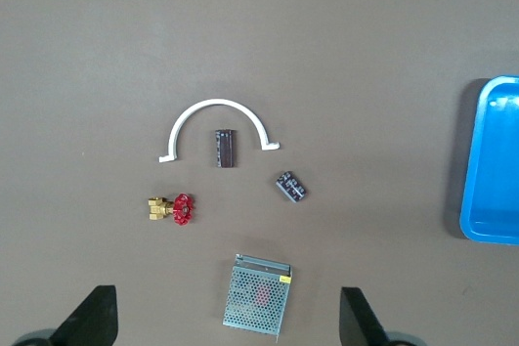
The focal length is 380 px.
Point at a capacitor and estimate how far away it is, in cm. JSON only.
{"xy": [290, 187], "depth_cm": 62.0}
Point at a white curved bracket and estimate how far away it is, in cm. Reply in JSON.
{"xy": [219, 103], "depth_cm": 61.6}
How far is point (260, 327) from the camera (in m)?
0.64
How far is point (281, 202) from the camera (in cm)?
65.1
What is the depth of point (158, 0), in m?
0.61
